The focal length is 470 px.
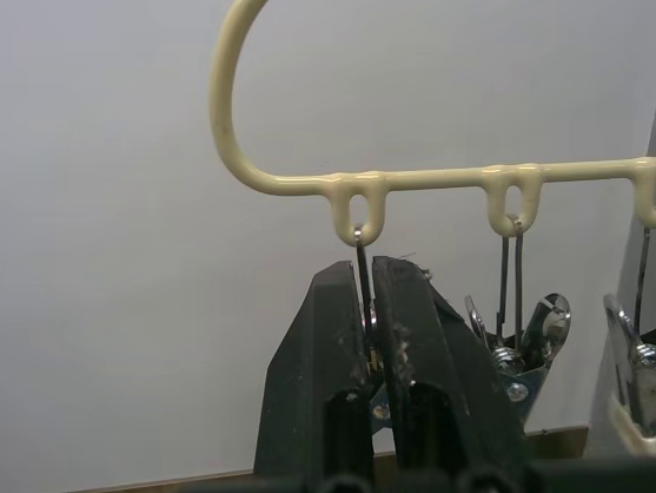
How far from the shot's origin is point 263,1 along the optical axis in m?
0.124

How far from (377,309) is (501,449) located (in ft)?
0.104

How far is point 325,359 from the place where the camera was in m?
0.070

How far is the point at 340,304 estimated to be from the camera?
8.2 cm

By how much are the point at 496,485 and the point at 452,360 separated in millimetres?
20

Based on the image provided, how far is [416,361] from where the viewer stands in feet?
0.224

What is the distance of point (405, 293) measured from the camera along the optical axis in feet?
0.270

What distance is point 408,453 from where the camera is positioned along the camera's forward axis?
6.6cm

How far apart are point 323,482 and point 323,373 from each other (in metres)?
0.017

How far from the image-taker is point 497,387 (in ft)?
0.216

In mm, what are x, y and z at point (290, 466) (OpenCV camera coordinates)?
(-5, 29, 61)

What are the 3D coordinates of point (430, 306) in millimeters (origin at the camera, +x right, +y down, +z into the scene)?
(17, 10, 78)

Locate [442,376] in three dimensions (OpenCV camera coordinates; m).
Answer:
(0.016, 0.019, 0.066)

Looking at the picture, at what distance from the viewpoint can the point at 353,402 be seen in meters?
0.065

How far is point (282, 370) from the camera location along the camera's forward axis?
0.071 meters
